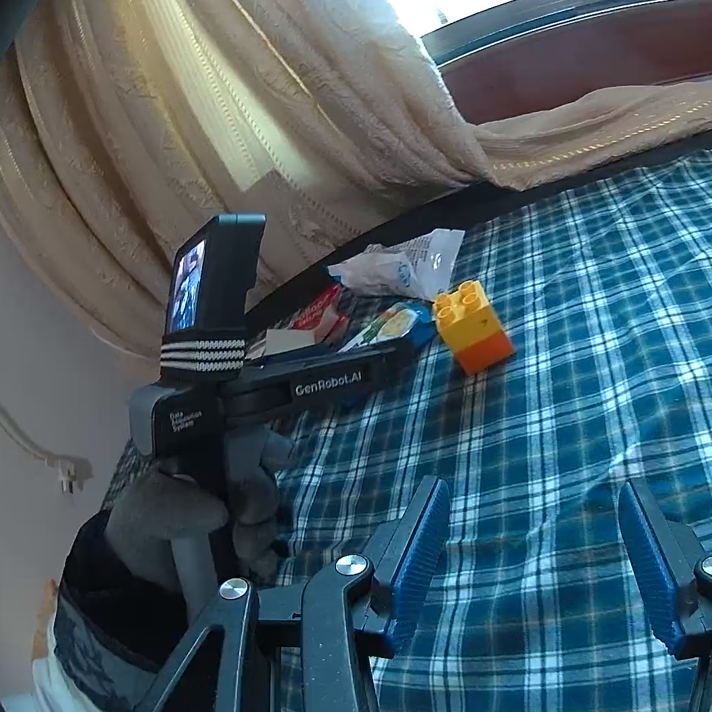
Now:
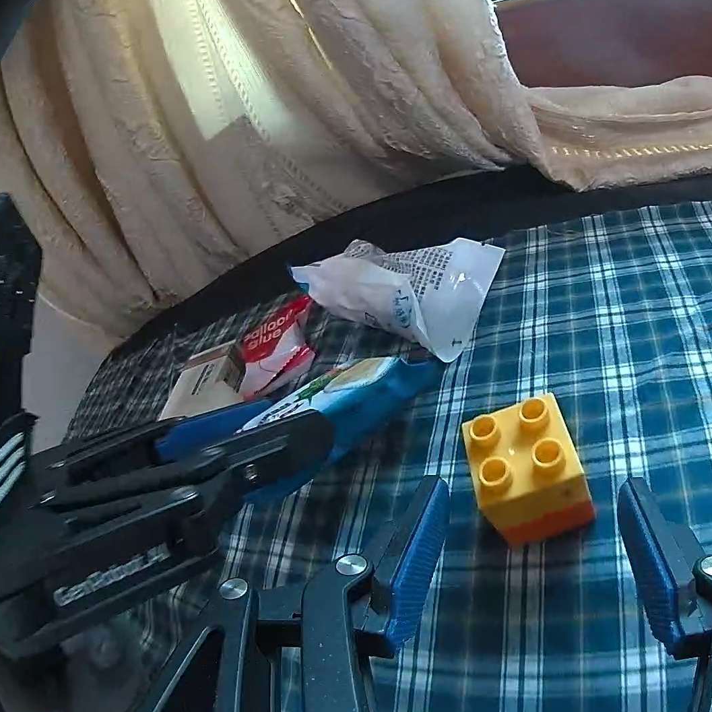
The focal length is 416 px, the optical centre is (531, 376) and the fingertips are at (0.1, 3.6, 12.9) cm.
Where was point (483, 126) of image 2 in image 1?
[448, 157]
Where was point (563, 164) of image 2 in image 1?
[507, 175]
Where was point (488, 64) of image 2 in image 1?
[442, 114]
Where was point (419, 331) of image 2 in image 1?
[416, 287]
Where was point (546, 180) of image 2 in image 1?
[496, 188]
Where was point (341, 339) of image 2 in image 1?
[366, 309]
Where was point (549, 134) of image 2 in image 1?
[492, 155]
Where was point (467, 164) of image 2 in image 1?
[442, 186]
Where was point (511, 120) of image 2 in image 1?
[464, 150]
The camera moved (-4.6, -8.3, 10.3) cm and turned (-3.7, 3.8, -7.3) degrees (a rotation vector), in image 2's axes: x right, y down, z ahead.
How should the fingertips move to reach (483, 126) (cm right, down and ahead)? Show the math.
Same point in image 1: (448, 157)
Lens distortion: too large to triangulate
Depth by eye ~ 25.4 cm
Right of the camera ~ -3.3 cm
Down from the camera ~ -17.7 cm
From the fingertips = (right, down, depth) - fingertips = (-3.3, -17.7, 25.4) - (0.1, 3.6, 12.9) = (-3.4, -21.3, 12.5) cm
Between the fingers? no
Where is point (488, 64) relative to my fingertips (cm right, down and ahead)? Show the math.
Same point in image 1: (442, 114)
Lens distortion: too large to triangulate
Depth by eye ~ 21.5 cm
Right of the camera ~ -2.8 cm
Down from the camera ~ -20.6 cm
From the fingertips = (right, down, depth) - fingertips = (-2.8, -20.6, 21.5) - (0.1, 3.6, 12.9) = (-2.9, -24.2, 8.6) cm
Between the fingers? no
